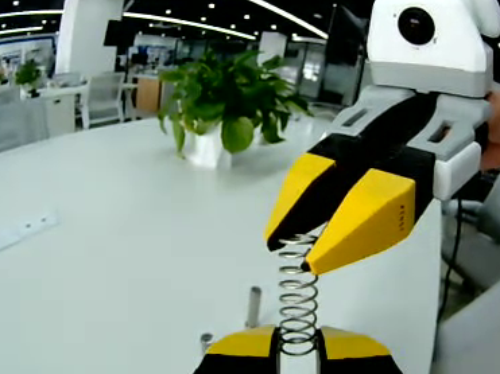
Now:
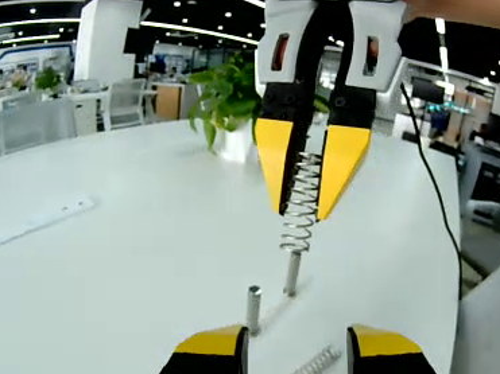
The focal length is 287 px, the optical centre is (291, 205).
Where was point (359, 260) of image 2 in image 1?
[331, 282]
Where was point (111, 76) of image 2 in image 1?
[91, 68]
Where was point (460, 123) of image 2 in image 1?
hidden
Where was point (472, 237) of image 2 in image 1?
[454, 237]
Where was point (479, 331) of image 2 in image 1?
[457, 363]
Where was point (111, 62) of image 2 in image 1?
[92, 55]
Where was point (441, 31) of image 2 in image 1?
hidden
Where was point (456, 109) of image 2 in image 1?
hidden
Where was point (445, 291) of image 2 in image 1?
[424, 315]
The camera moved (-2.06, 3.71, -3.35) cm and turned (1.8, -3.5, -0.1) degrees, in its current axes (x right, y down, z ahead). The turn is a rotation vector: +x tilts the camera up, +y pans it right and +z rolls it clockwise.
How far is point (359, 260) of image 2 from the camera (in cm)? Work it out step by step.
In image 1: (331, 282)
Lens distortion: small
Without the rotation = (331, 282) rotated by (-1.8, 3.5, 0.1) degrees = (349, 293)
Shift in y = 293 - 260 = 33 px
Pixels from centre = 293 - 205 = 88 px
Depth = (focal length * move down - pixels from centre * move ahead) / shift = (287 * 3.71 - 88 * (-3.35)) / 33 = (1064.77 - (-294.8)) / 33 = 1359.57 / 33 = 41.2 cm
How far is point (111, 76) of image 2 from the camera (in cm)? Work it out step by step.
In image 1: (91, 68)
Lens distortion: too large to triangulate
Estimated depth ~ 435.8 cm
